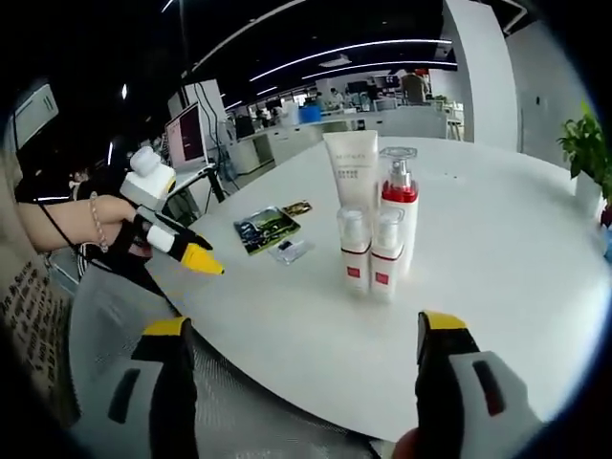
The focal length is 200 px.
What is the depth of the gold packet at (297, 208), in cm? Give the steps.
Physical size ≈ 6.1 cm
Edges: (285, 213), (310, 204)
Apparent size = √((310 - 285)² + (213 - 204)²) = 27 px
Distance = focal length · physical size / apparent size = 200 · 6.1 / 27 = 45.2 cm
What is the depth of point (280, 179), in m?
0.698
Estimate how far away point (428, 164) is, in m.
0.539
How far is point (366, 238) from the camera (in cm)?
18.7
